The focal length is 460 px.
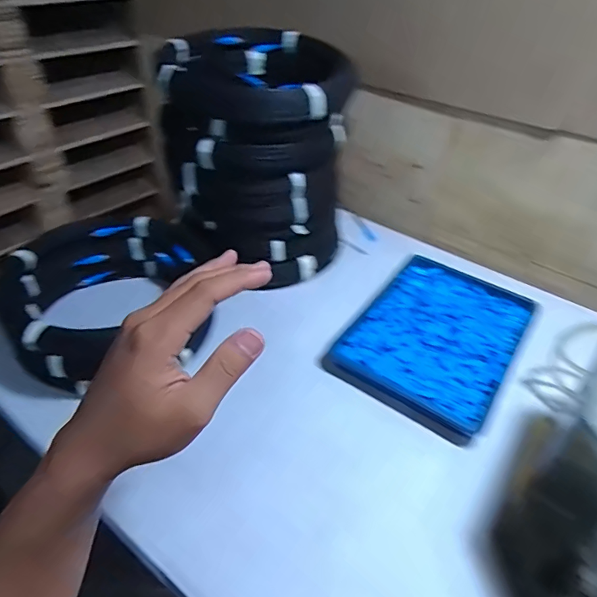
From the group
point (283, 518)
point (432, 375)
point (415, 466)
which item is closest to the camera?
point (283, 518)

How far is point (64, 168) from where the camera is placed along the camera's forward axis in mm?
1362

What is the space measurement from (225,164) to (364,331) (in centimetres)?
33.4

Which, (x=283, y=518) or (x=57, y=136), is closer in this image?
(x=283, y=518)

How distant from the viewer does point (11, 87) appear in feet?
3.593

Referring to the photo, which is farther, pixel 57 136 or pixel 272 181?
pixel 57 136

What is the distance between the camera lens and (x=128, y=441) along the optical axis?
0.262 metres

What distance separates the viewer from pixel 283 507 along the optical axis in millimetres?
524

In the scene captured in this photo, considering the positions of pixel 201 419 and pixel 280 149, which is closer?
pixel 201 419

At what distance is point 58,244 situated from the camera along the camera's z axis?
680mm

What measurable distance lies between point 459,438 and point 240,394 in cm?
29.6

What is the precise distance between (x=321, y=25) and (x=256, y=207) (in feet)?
2.590

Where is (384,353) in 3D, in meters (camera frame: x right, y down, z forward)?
(0.131, 0.083, 0.692)

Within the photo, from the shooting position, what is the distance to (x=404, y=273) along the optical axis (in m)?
0.821

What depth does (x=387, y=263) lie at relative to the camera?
0.857 m

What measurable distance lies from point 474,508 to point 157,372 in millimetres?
441

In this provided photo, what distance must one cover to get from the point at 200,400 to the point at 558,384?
0.591 metres

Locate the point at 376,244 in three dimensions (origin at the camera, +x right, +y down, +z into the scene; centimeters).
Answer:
(15.2, -10.4, 88.5)

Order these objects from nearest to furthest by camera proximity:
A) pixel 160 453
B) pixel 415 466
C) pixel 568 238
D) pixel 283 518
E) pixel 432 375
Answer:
pixel 160 453 < pixel 283 518 < pixel 415 466 < pixel 432 375 < pixel 568 238

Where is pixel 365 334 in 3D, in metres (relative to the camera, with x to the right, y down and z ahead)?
(0.105, 0.057, 0.714)

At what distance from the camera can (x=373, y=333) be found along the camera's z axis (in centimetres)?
71.8

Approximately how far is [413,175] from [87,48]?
0.940m

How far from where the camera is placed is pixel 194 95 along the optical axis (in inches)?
31.54
